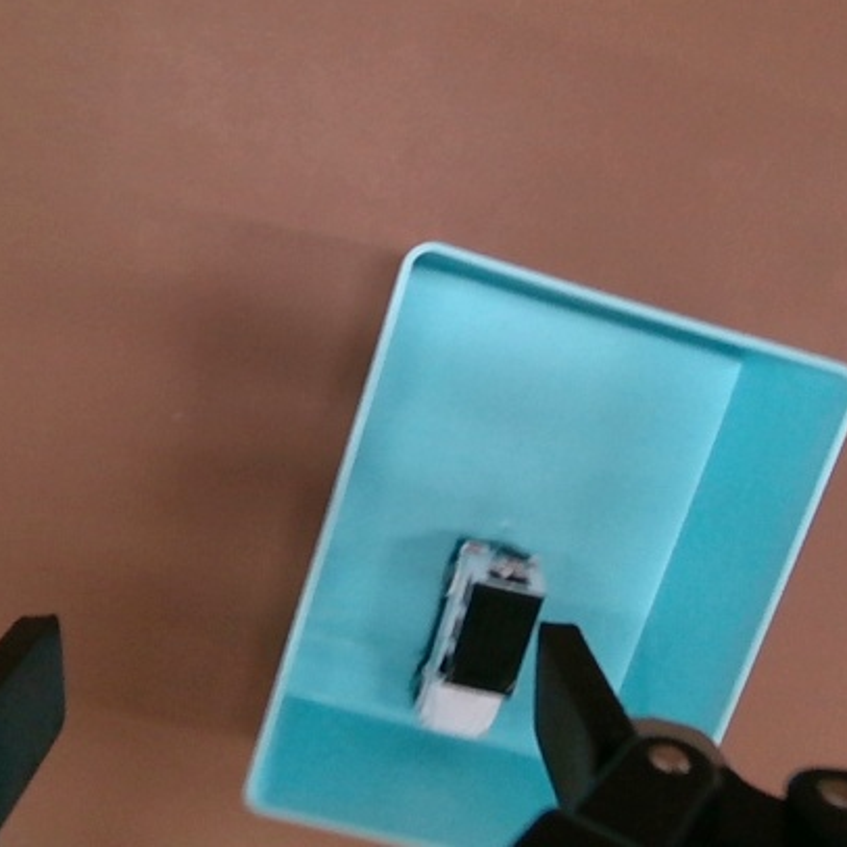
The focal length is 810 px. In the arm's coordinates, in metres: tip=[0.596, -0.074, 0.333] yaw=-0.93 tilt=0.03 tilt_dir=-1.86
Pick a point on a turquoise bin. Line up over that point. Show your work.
Turquoise bin: at (639, 445)
Going straight down, the gripper lands at: (327, 371)
Gap right in the picture ≈ 0.194 m
Gap up in the picture ≈ -0.050 m
Picture right, in the arm's axes = (cos(yaw), sin(yaw)) = (cos(-0.93), sin(-0.93)) = (0.598, -0.802)
Picture up, in the arm's axes = (-sin(yaw), cos(yaw)) = (0.802, 0.598)
Move = gap right × picture right + gap up × picture up = 0.194 × (0.598, -0.802) + (-0.050) × (0.802, 0.598) = (0.076, -0.185) m
Goal = tip + move = (0.596, -0.074) + (0.076, -0.185) = (0.672, -0.259) m
Length of the move = √(0.076² + (-0.185)²) = 0.200 m
Lined up already (within 0.02 m)? 0.200 ≥ 0.02, so no
